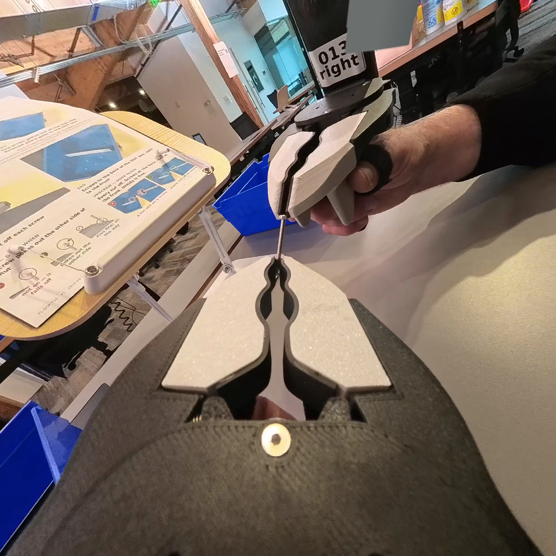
The range from the camera to point column 180, row 285 is 578 mm.
Point column 534, row 517 has a depth from the camera of 114 mm.
Between point column 168, row 189 and point column 530, row 411, the object deeper in the scene is point column 168, row 189.
The actual distance between point column 534, row 517 and point column 80, row 82 is close to 6996 mm.
The estimated depth of point column 228, row 57 from the camera is 3662 mm.
Along the camera's viewing axis, point column 80, row 82 is 4455 mm out.
The distance of point column 180, row 285 from point column 228, row 57 is about 4676 mm.
